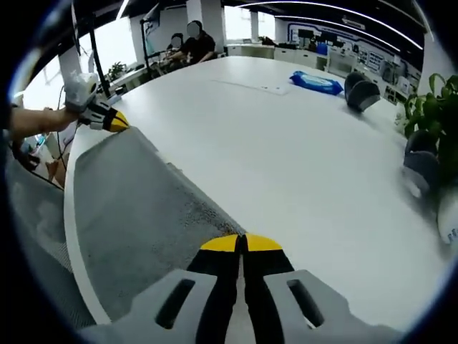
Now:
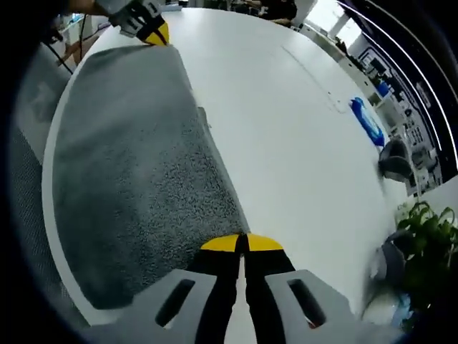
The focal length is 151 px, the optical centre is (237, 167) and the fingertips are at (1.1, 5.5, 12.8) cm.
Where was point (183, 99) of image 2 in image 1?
[153, 162]
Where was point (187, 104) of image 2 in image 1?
[158, 166]
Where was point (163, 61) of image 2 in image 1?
[131, 141]
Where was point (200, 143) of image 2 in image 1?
[179, 187]
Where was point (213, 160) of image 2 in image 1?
[194, 194]
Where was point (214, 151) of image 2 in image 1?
[191, 187]
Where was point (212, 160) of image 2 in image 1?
[193, 195]
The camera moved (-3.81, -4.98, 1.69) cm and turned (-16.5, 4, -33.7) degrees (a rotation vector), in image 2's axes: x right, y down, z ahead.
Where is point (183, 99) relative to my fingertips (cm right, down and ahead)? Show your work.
Match in image 1: (153, 162)
Lens distortion: significant, but it mostly cancels in the depth
With the camera's turn undone = (153, 162) rotated by (16.5, -4, 33.7) degrees = (163, 60)
Parallax in y = 60 − 99 = -39 px
Pixels from centre = 60 − 167 = -107 px
Depth = (focal length × move down − pixels from centre × move ahead) ÷ parallax = (151 × (-4.98) − (-107) × 1.69) ÷ (-39) = (-751.98 − (-180.83)) ÷ (-39) = -571.15 ÷ (-39) = 14.6 cm
Right of the camera ≈ -5.9 cm
Down from the camera ≈ -7.4 cm
From the fingertips = (right, down, depth) − fingertips = (-5.9, -7.4, 14.6) − (1.1, 5.5, 12.8) = (-7.0, -12.9, 1.8) cm
Between the fingers? no
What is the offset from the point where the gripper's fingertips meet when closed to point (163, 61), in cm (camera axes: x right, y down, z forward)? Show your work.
Match in image 1: (131, 141)
Lens distortion: too large to triangulate
Depth by eye ≈ 16.2 cm
Right of the camera ≈ -10.8 cm
Down from the camera ≈ -15.4 cm
From the fingertips = (right, down, depth) − fingertips = (-10.8, -15.4, 16.2) − (1.1, 5.5, 12.8) = (-11.9, -20.9, 3.4) cm
Between the fingers? no
